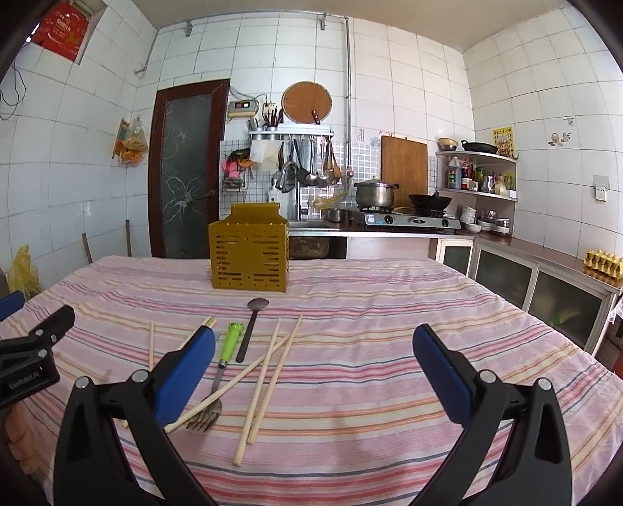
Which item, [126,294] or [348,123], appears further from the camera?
[348,123]

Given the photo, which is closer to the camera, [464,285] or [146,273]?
[464,285]

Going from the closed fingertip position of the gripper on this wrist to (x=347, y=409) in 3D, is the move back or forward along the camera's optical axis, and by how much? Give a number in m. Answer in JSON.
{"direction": "forward", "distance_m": 0.053}

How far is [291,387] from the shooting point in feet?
0.692

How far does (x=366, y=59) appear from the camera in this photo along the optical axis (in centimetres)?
148.0

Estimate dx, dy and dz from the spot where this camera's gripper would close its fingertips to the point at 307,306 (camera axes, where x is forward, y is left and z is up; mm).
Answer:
(255, 9, -46)

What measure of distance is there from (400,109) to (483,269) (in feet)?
4.600

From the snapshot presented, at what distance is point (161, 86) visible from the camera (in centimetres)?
131.7

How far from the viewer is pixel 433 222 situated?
1351 millimetres

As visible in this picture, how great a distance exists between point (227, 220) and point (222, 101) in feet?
5.031

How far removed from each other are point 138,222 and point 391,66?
251.6 centimetres

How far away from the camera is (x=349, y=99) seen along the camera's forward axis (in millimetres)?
1547

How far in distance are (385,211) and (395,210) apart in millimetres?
250

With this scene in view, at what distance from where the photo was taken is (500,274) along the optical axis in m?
1.139

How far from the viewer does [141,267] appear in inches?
20.61

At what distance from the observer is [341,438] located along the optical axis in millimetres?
150

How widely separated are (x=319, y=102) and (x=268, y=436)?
188.9 cm

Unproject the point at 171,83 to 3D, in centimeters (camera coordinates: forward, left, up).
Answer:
(132.9, 115.0, 140.5)

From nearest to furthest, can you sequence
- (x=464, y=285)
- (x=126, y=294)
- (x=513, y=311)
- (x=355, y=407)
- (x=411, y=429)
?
(x=411, y=429) → (x=355, y=407) → (x=513, y=311) → (x=126, y=294) → (x=464, y=285)

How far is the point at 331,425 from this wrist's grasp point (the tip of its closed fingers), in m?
0.112

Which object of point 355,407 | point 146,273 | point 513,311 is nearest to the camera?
point 355,407

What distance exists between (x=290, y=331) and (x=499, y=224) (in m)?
1.956

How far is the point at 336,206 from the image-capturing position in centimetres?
170.5

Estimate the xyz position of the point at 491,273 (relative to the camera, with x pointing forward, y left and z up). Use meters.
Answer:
(1.218, -1.138, -0.116)

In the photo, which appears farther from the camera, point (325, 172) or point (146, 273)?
point (325, 172)

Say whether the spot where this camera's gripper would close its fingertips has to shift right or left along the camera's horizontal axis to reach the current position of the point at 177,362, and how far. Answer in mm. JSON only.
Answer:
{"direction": "left", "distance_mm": 51}

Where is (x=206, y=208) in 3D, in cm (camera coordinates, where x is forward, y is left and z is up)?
(165.3, 79.0, 35.6)
